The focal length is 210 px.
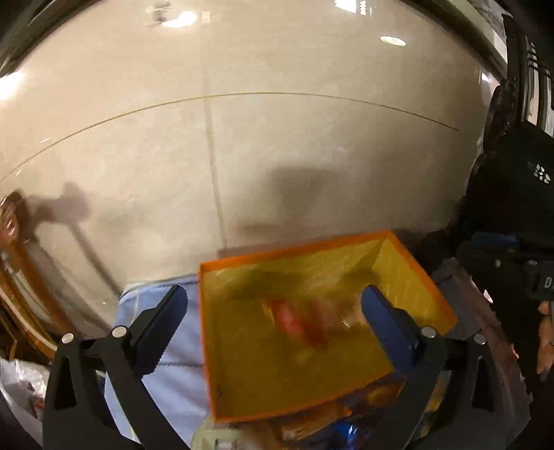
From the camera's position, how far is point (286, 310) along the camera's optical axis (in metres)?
0.327

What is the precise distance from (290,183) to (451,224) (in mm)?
334

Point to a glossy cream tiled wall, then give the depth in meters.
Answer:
[277, 138], 0.254 meters

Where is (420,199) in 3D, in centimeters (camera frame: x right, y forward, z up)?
(31.1, 36.7, 5.9)

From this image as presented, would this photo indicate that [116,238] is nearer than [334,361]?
No

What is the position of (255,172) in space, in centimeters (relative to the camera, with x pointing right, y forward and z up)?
(-2.5, 27.9, 7.4)

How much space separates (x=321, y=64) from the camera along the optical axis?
0.196 metres

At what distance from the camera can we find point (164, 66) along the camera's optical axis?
0.545 feet

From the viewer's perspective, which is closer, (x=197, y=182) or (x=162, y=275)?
(x=197, y=182)

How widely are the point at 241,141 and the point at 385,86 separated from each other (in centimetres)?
21.8

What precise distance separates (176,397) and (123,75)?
43.6 cm

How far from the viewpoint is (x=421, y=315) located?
0.260 m

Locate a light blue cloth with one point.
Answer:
[173, 346]

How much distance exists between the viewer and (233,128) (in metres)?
0.235

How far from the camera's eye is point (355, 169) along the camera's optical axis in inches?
11.83

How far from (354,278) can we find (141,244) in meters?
0.398

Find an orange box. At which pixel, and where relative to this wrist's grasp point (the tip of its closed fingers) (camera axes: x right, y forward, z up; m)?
(405,255), offset (0.224, 0.177, -0.013)

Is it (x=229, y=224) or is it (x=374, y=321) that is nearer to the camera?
(x=374, y=321)

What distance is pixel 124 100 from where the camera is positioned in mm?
176

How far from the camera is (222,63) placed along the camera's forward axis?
181mm
